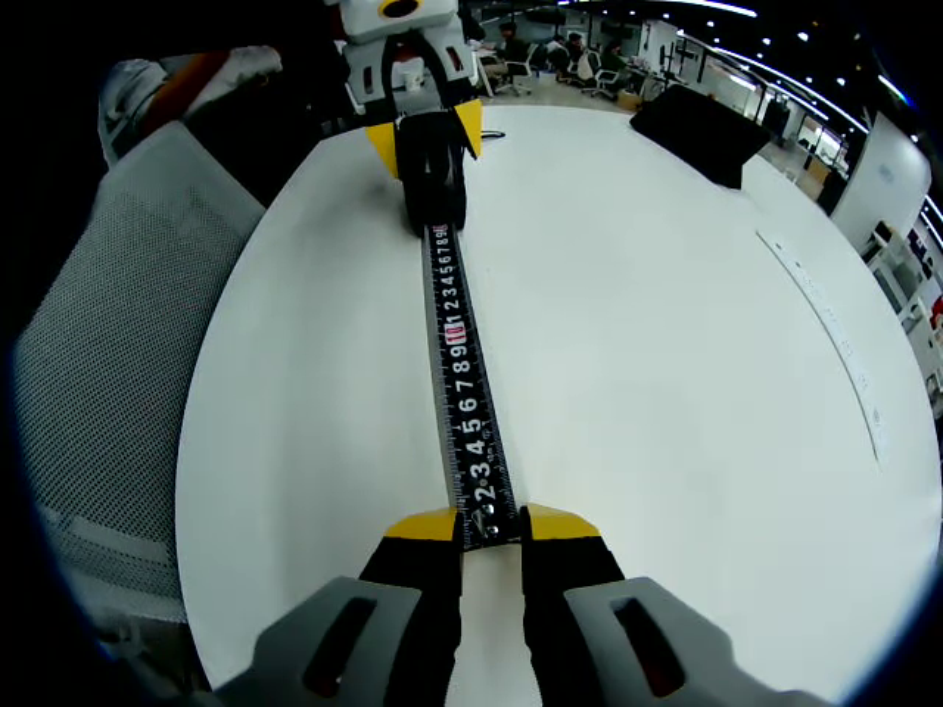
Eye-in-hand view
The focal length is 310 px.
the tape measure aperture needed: 25 millimeters
